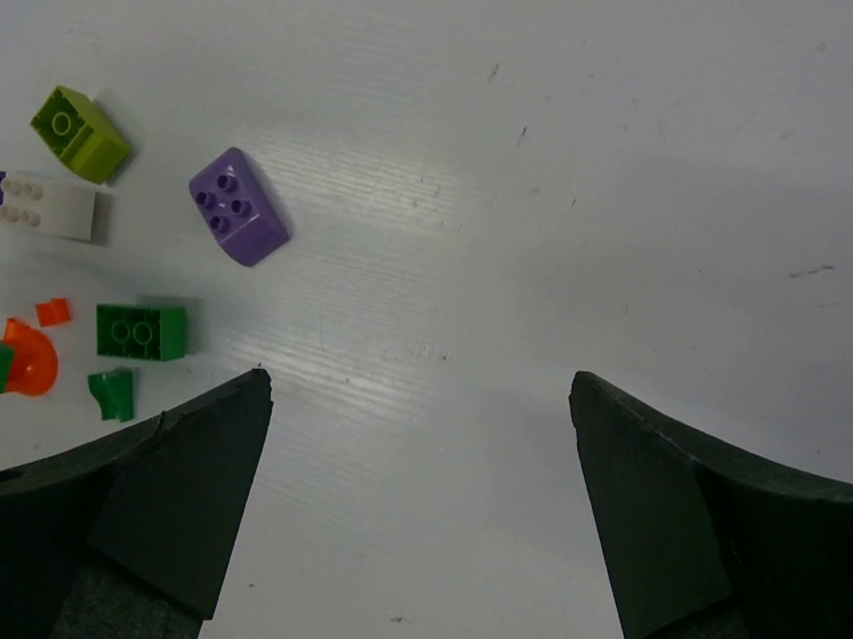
- Which side of the purple brick at column 244, row 222 would you tap to send it away from the middle of the picture, left or right?
a. right b. left
- a.
- With y growing downward, would a filter keeping objects whose y is greater than the y of the green brick at column 131, row 332 keep the purple brick at column 244, row 222?
a. no b. yes
- a.
